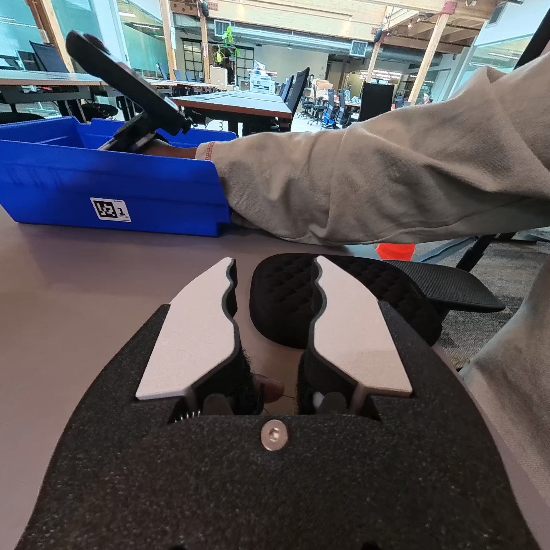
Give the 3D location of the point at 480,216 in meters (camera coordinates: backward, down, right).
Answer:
(-0.242, -0.061, 0.215)

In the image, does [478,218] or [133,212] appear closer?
[478,218]

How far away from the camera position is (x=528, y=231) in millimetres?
2377

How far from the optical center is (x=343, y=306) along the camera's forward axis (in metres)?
0.090

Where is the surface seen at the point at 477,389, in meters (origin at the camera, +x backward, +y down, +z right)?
(-0.211, 0.105, 0.186)

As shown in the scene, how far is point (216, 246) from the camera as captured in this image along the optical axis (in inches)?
12.23

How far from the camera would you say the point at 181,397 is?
0.202ft

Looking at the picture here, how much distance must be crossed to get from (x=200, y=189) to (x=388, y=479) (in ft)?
0.962

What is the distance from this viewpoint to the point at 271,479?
43 mm

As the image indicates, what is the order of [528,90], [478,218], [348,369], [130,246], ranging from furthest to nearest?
[130,246], [478,218], [528,90], [348,369]

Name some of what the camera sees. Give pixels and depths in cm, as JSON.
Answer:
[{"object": "grey table", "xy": [89, 297], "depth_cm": 21.9}]

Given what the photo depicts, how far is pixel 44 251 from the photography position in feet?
0.876

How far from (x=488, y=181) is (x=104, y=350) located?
35.6 centimetres

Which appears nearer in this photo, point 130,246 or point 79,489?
point 79,489

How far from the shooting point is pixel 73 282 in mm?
232

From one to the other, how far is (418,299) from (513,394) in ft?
0.316

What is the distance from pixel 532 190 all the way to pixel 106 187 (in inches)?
16.78

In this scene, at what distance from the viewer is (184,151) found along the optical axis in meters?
0.305
